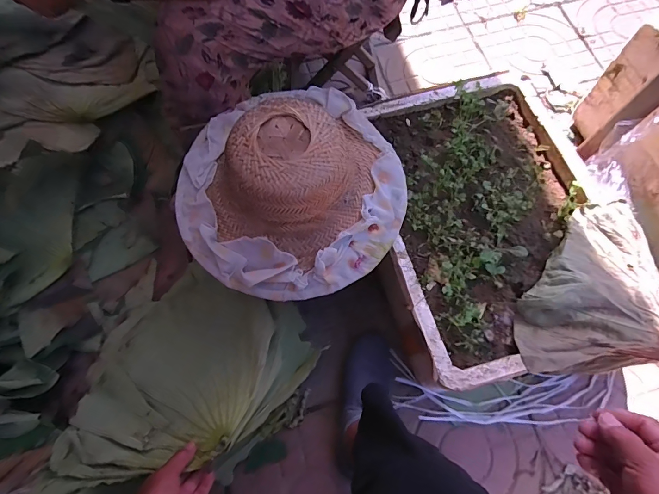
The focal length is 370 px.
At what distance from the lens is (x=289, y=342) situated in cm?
66.8

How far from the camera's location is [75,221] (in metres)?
0.89

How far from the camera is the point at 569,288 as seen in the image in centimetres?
57.6

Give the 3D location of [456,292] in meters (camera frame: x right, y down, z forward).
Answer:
(0.216, 0.077, 0.623)

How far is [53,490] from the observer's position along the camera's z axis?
1.961 feet

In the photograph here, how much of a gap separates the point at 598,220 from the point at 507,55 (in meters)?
0.69

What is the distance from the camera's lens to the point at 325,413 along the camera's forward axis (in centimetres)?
74.8

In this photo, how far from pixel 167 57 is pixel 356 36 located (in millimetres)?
336

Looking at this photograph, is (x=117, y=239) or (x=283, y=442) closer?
(x=283, y=442)

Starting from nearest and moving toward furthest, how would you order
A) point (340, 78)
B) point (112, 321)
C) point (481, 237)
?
point (481, 237) → point (112, 321) → point (340, 78)

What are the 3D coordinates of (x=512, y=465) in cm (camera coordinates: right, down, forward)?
(35.6, 42.6, 71.5)

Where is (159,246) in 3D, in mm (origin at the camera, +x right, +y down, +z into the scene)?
(-417, -1, 897)

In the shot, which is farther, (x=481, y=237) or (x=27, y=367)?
(x=27, y=367)

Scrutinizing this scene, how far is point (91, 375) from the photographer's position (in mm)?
816

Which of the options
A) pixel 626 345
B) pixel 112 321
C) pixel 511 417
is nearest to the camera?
pixel 626 345

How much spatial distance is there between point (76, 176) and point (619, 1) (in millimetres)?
1664

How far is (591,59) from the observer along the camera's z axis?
1.08 metres

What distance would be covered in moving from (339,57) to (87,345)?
0.88 metres

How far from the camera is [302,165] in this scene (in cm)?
46.7

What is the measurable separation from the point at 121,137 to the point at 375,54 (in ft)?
2.43

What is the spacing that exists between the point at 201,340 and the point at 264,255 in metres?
0.36

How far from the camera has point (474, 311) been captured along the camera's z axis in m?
0.61
